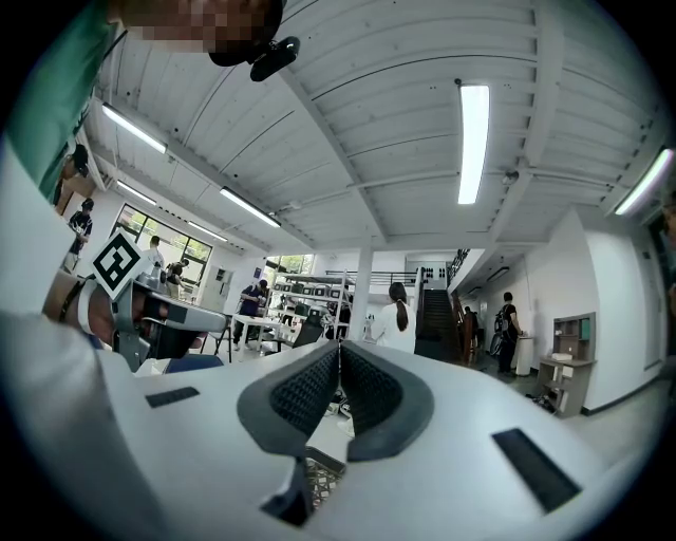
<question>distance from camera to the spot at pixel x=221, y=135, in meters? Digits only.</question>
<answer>1.402</answer>
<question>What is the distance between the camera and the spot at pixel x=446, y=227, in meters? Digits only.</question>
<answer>2.553</answer>
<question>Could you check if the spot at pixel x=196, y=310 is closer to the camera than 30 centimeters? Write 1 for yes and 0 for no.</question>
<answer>1</answer>
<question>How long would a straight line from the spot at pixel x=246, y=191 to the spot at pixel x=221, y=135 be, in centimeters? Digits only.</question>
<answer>118.4</answer>
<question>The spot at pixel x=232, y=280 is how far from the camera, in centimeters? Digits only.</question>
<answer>547.4</answer>
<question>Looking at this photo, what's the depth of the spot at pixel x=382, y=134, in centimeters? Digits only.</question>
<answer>133.6</answer>
